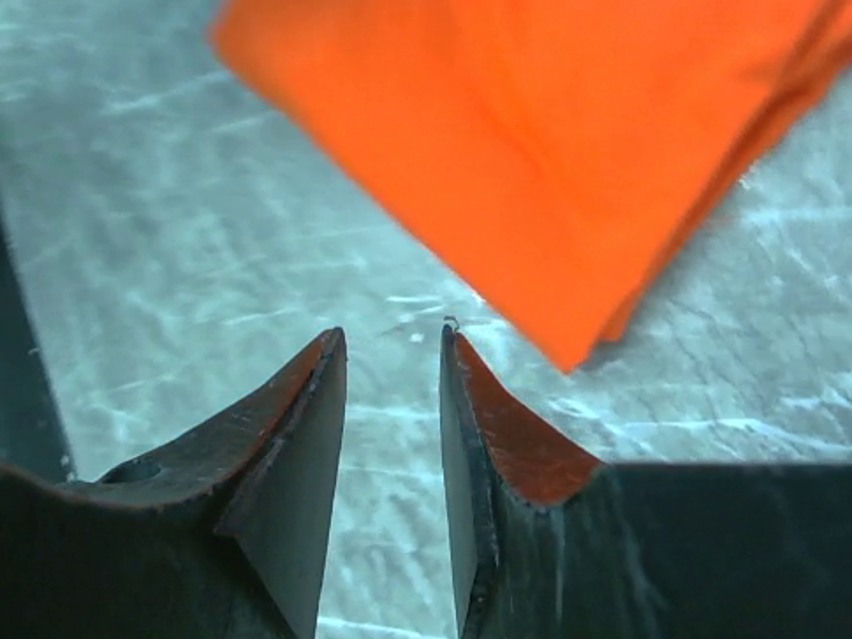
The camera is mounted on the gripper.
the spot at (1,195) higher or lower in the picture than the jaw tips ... Higher
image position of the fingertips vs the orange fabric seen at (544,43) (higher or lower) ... Lower
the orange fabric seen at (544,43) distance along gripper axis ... 0.16 m
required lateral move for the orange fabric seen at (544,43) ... Right
